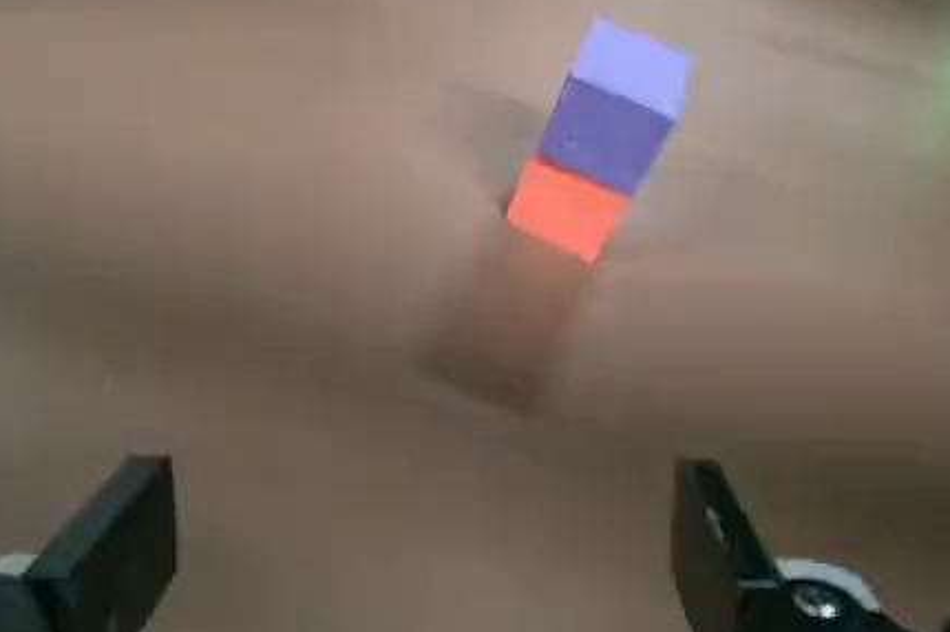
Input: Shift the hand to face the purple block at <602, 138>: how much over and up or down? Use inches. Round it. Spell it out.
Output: right: three inches, up: two inches
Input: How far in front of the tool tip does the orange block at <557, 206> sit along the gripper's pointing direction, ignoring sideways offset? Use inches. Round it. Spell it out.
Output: fourteen inches
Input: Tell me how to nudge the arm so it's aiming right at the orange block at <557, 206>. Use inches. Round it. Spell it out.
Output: right: two inches, up: zero inches
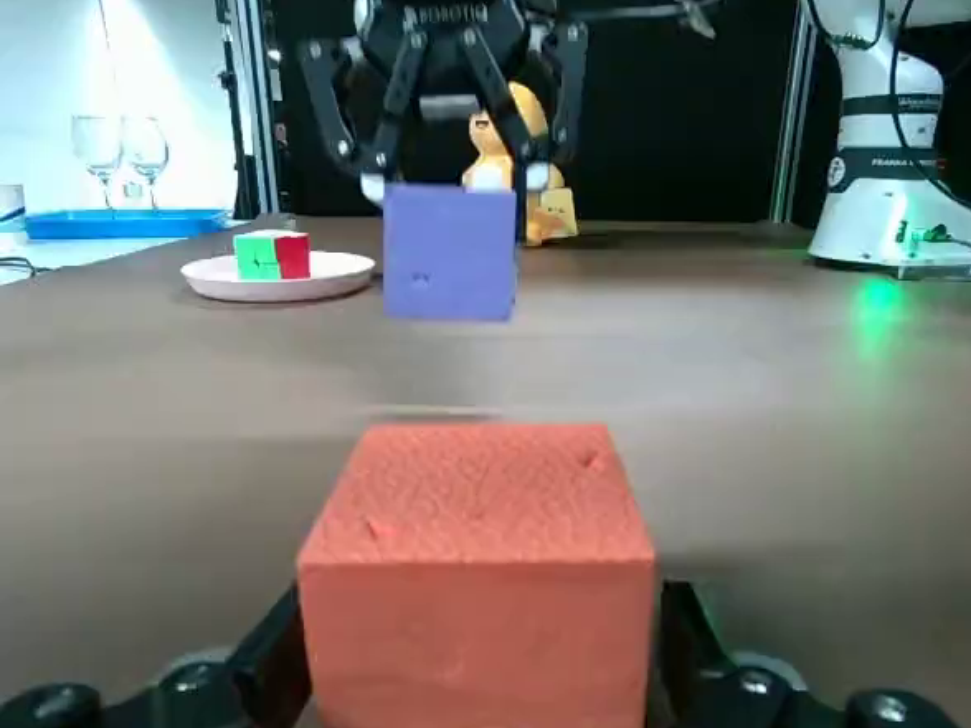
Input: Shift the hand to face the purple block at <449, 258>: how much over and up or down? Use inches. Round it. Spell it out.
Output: left: one inch, up: four inches
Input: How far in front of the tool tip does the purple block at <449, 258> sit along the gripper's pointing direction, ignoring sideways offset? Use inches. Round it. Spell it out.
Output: five inches
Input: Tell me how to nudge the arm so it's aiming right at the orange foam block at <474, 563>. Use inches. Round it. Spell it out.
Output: left: zero inches, up: one inch
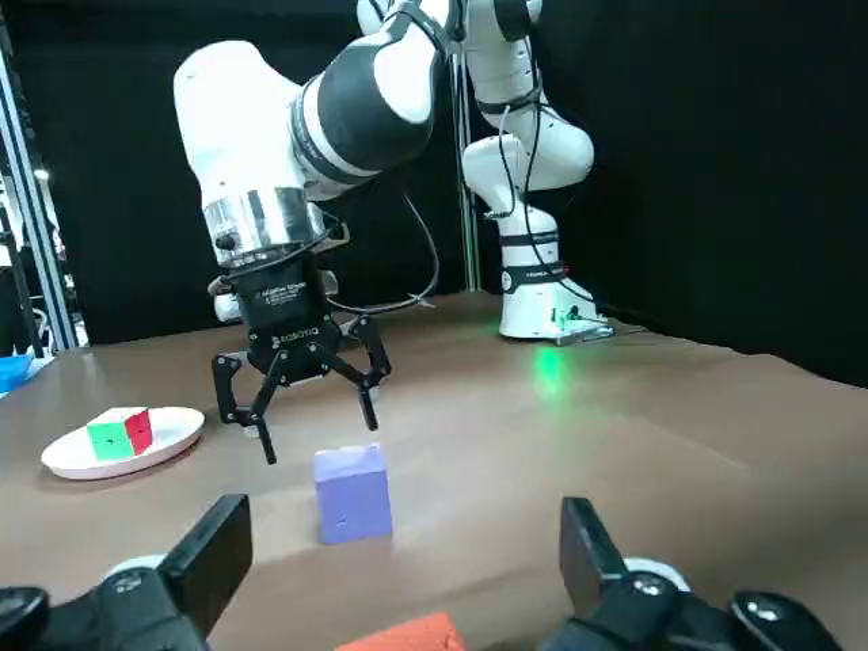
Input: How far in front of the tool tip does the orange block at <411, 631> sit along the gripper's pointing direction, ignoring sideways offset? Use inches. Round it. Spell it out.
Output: four inches
